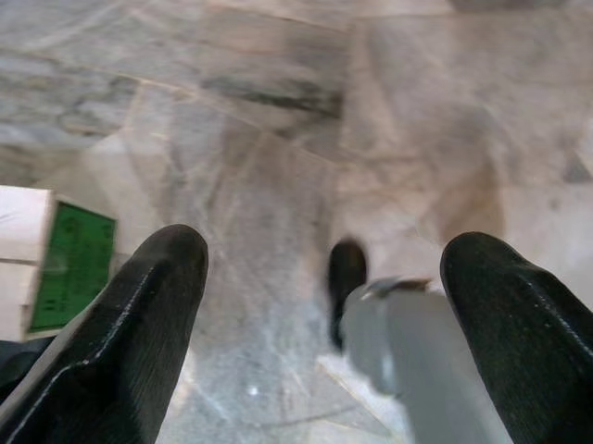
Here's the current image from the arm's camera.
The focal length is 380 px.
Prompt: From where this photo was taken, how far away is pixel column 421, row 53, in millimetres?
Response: 684mm, roughly.

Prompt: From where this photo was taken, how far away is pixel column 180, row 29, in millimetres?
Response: 682mm, roughly.

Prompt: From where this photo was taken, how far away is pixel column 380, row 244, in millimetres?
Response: 670mm, roughly.

